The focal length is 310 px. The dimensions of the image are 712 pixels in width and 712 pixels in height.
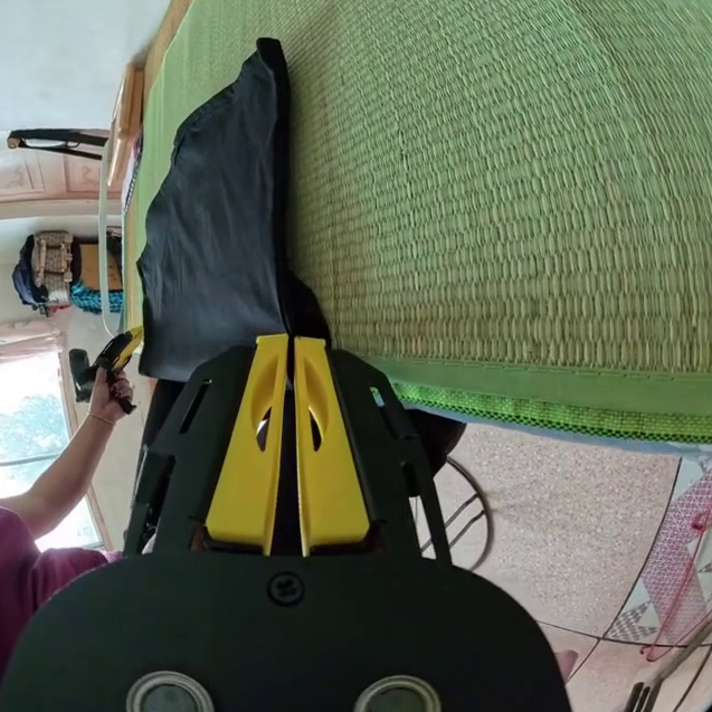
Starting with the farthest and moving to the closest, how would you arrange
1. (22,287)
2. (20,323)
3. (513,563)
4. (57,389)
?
1. (57,389)
2. (20,323)
3. (22,287)
4. (513,563)

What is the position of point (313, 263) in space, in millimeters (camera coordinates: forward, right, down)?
(244, -33, -75)

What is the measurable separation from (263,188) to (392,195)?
13.6 cm

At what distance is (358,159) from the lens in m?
0.200

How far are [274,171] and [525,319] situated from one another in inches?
9.02

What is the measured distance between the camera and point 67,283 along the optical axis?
2027mm

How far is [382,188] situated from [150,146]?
98.8 centimetres

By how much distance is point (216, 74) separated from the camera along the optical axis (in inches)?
13.76

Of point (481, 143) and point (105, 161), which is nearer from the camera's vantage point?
point (481, 143)

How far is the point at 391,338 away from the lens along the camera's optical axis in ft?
0.645

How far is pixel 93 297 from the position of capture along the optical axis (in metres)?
2.418

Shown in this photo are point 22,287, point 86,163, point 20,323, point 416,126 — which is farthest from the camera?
point 20,323

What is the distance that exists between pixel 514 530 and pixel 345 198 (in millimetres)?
992

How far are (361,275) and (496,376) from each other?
4.34 inches

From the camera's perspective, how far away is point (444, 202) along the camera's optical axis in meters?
0.160

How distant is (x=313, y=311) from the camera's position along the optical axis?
24.6 cm

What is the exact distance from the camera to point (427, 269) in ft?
0.568

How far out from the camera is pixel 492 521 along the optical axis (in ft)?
2.805

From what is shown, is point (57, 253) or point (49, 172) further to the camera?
point (57, 253)

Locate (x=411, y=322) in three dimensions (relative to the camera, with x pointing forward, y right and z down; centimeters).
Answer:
(18.5, 3.3, -2.0)

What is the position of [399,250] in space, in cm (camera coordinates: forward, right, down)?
(18.6, 2.8, -6.3)

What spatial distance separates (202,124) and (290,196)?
25.8 cm

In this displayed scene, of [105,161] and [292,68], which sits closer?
[292,68]
